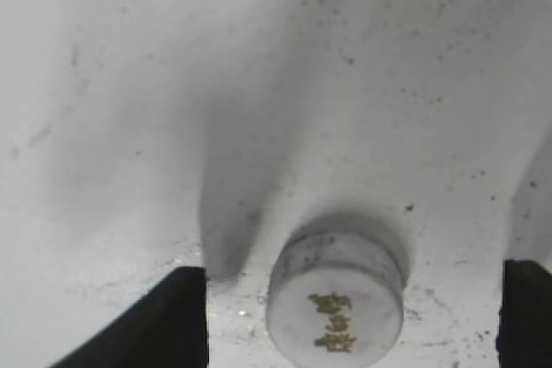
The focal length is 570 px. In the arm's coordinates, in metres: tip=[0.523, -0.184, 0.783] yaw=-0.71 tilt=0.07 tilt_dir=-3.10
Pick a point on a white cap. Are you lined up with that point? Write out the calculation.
White cap: at (335, 316)
Going straight down, the gripper lands at: (356, 307)
Gap right in the picture ≈ -0.004 m
Gap up in the picture ≈ 0.002 m
Picture right, in the arm's axes = (cos(yaw), sin(yaw)) = (cos(-0.71), sin(-0.71)) = (0.758, -0.652)
Picture up, in the arm's axes = (-sin(yaw), cos(yaw)) = (0.652, 0.758)
Move = gap right × picture right + gap up × picture up = -0.004 × (0.758, -0.652) + 0.002 × (0.652, 0.758) = (-0.002, 0.004) m
Goal = tip + move = (0.523, -0.184) + (-0.002, 0.004) = (0.521, -0.180) m
Length of the move = √((-0.002)² + 0.004²) = 0.004 m
Lined up (within 0.02 m)? 0.004 < 0.02, so yes
